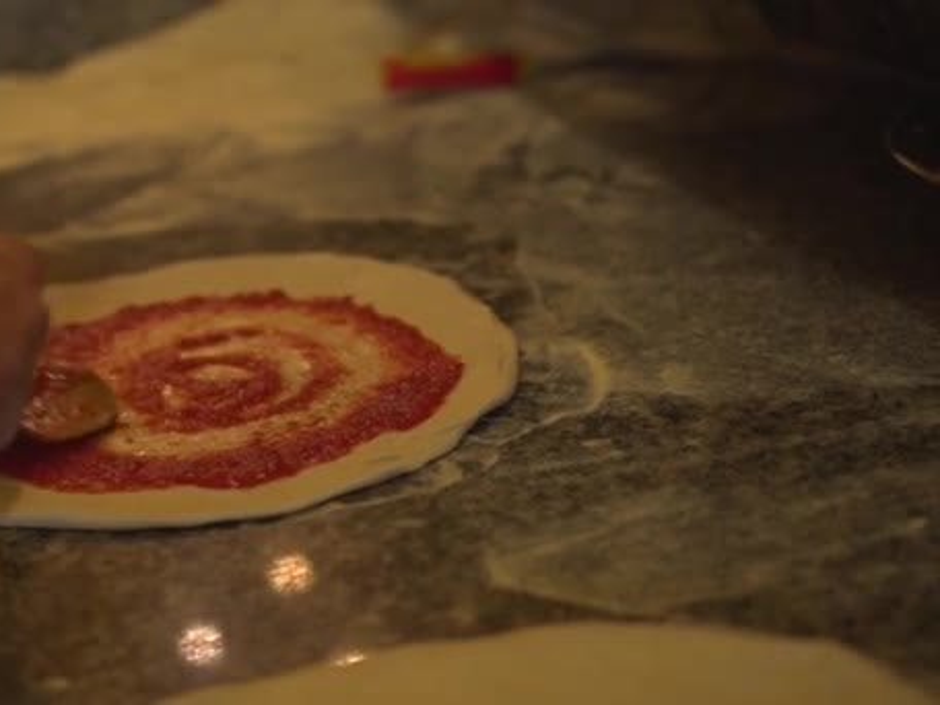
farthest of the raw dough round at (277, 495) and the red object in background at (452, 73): the red object in background
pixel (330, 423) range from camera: 0.930 m
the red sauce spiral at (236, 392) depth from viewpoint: 0.969 m
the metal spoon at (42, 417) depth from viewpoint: 0.935 m
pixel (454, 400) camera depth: 0.936 m
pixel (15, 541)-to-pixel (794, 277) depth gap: 0.151 m
